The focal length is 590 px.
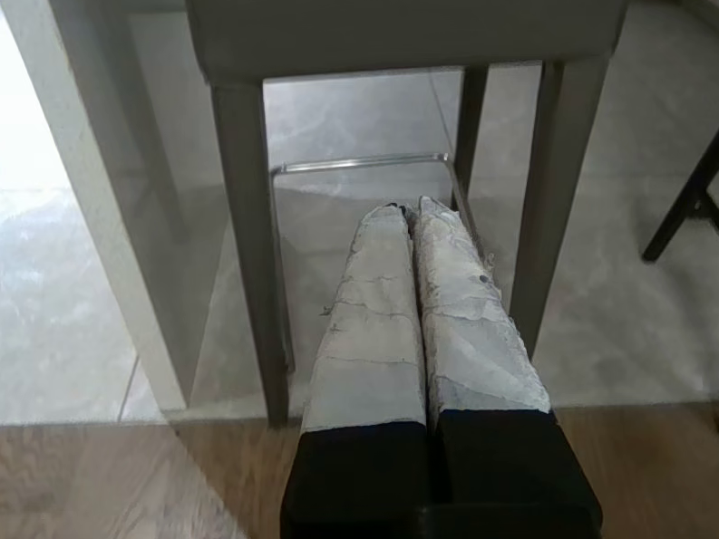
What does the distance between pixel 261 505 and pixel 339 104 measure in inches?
43.84

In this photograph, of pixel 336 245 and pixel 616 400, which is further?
pixel 336 245

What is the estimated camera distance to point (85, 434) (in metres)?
0.856

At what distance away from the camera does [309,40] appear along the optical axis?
483 millimetres

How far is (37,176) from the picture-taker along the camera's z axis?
1.331m

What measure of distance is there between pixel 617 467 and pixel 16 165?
1.388 metres

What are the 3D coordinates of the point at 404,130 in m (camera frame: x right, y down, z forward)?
(0.114, -0.354, 1.488)

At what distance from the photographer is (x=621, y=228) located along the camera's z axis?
3.959 ft

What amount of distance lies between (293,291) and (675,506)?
67.2 cm

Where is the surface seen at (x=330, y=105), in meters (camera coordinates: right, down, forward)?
(-0.080, -0.449, 1.590)

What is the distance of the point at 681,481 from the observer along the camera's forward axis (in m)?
0.810

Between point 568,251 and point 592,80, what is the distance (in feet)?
2.113

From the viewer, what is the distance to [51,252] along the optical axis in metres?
1.140

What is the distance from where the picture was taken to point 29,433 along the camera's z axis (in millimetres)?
854

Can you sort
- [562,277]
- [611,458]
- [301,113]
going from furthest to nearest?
[301,113], [562,277], [611,458]

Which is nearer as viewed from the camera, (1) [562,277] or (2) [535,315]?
(2) [535,315]

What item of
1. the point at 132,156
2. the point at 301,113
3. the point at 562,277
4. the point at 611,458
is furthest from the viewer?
the point at 301,113

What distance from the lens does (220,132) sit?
543mm

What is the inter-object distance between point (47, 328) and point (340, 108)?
0.922 m

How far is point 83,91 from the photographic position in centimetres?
52.6

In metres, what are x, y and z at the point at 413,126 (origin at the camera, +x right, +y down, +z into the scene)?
(0.139, -0.372, 1.511)

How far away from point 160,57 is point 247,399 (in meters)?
0.505
